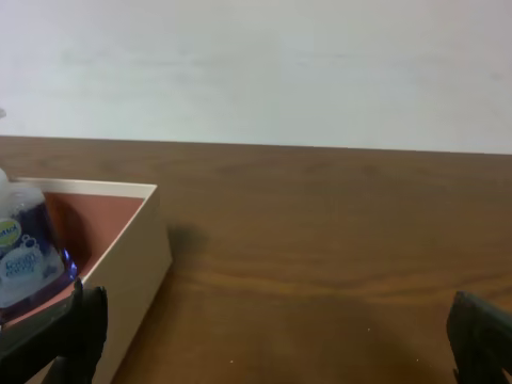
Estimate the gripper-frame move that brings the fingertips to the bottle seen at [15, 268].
left 21.0 centimeters, down 10.0 centimeters, forward 15.0 centimeters
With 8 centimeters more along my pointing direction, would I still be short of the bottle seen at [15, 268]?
yes
